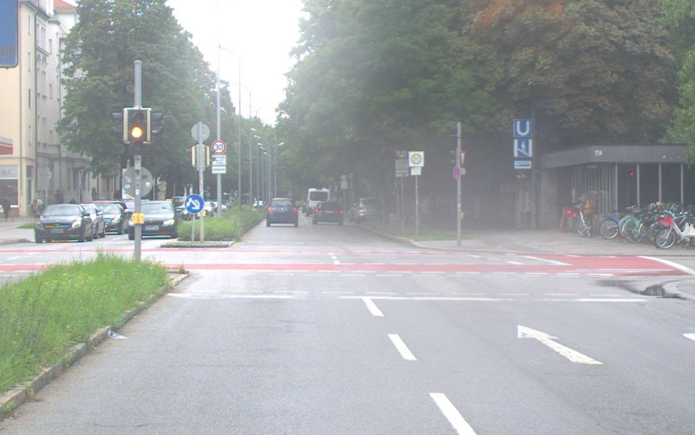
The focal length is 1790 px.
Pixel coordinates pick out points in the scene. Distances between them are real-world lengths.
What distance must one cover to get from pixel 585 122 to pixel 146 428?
6058 cm

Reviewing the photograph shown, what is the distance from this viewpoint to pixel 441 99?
2800 inches

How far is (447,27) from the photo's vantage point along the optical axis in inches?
2968

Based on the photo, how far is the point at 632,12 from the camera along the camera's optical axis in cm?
7083

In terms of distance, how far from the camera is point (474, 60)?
241 feet

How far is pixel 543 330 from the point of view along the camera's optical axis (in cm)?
2101

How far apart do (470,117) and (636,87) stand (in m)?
6.82

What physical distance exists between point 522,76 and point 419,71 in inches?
168

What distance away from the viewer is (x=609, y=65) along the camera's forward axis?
231 ft

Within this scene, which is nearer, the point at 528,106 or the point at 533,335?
the point at 533,335

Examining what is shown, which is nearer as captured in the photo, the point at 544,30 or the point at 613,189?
the point at 613,189

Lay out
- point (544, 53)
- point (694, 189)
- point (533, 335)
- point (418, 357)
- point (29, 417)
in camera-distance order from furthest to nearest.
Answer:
point (544, 53) → point (694, 189) → point (533, 335) → point (418, 357) → point (29, 417)

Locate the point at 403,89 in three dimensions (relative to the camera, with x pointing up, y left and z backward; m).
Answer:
(5.01, -2.22, -71.16)

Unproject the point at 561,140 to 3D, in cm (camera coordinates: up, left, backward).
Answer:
(315, -877, -7390)

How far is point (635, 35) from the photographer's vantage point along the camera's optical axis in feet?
231

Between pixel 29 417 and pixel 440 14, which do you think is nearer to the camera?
pixel 29 417

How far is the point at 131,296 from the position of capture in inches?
841

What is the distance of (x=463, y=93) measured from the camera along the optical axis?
70.7 m

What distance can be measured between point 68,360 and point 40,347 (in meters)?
0.48

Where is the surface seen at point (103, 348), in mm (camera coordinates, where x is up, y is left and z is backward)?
(-1214, 2285, -16741)

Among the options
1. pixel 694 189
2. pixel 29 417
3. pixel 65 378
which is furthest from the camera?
pixel 694 189

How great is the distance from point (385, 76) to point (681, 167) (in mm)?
15199

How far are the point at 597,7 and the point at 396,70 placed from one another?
8150 mm
